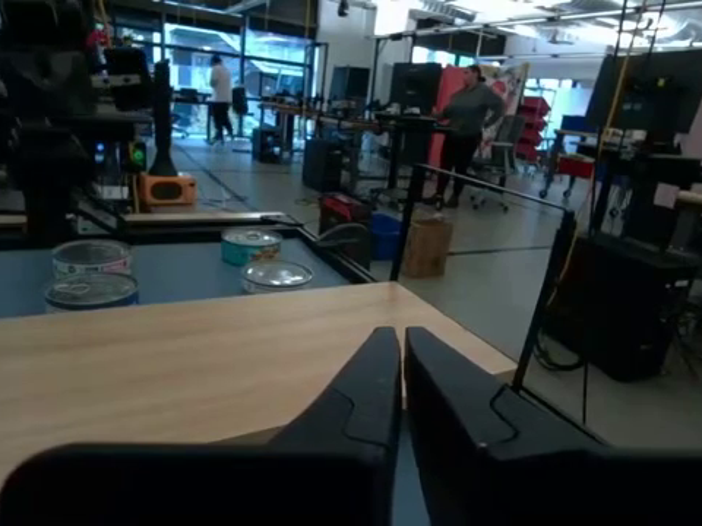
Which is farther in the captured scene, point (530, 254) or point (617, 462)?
point (530, 254)

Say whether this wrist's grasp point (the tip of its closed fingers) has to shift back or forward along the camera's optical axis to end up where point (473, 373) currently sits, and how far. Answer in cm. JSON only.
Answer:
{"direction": "back", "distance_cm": 3.0}

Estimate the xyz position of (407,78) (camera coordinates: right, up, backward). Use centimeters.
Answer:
(51.5, 168.6, -434.5)

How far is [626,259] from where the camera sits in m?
2.038

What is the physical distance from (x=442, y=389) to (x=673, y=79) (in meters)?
2.942

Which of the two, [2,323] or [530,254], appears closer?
[2,323]

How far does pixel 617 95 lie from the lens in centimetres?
248.8

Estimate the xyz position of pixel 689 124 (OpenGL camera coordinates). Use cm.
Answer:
(165.9, 67.7, -230.9)

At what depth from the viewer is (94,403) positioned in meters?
0.289

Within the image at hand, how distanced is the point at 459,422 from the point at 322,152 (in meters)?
4.497

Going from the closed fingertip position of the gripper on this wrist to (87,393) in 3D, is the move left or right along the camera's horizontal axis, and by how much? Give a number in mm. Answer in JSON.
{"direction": "left", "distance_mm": 177}

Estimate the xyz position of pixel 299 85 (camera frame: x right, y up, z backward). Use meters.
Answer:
(-0.515, 1.769, -4.751)

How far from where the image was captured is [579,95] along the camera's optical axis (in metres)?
4.378

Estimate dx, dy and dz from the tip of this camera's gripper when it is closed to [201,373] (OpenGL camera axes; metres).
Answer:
(-0.116, -0.058, -0.223)

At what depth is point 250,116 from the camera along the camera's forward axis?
4.727 m

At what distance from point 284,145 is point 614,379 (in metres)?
3.679

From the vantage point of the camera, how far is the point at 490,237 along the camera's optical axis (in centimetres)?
399.3

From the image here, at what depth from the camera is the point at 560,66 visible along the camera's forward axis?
4.424 meters

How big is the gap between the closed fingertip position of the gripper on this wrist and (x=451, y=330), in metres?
0.341

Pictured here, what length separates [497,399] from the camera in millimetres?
70

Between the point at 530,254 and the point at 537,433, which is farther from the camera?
the point at 530,254

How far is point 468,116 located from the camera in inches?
153.42

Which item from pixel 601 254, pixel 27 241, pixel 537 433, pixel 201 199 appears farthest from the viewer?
pixel 201 199

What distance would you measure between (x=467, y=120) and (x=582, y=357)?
2374 millimetres

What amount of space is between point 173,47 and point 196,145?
89.8 centimetres

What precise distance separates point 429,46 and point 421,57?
0.129 metres

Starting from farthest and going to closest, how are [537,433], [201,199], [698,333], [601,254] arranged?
[201,199] > [698,333] > [601,254] > [537,433]
